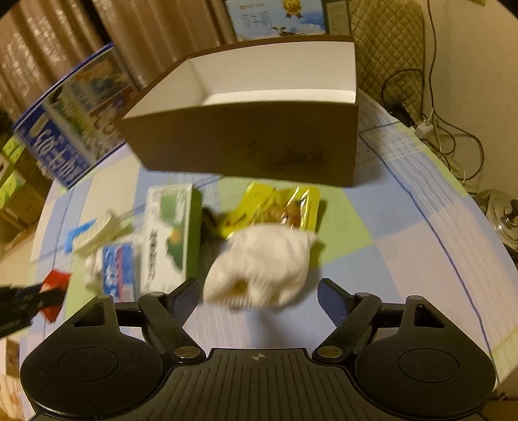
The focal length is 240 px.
Q1. Could you tell me whether the white cloth seen at <263, 269> would fit into a gap 100 mm wide? Yes or no?
A1. yes

Q2. How far away does the brown box seen at <261, 108> sit from the point where this was shot (mm)? Reply in plain English.
A2. 219 mm from the camera.

Q3. which is deeper the blue milk box seen at <69, 130> or the red packet
Reply in plain English.
A3. The blue milk box is further.

Q4. Say the depth of the yellow pouch seen at <263, 203>. I need it in mm. Reply in plain English.
A4. About 282 mm from the camera.

Q5. Report the depth value at the white cloth seen at <263, 269>. I need it in mm. Reply in plain English.
A5. 190 mm or so.

